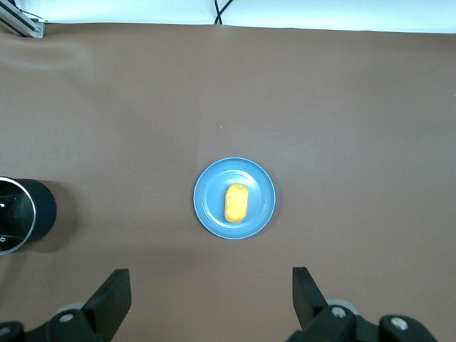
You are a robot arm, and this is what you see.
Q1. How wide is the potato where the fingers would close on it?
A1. ~5.1 cm.

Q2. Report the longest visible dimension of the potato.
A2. ~9.1 cm.

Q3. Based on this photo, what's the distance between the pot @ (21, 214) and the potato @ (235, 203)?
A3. ~53.3 cm.

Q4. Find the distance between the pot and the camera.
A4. ~67.9 cm.

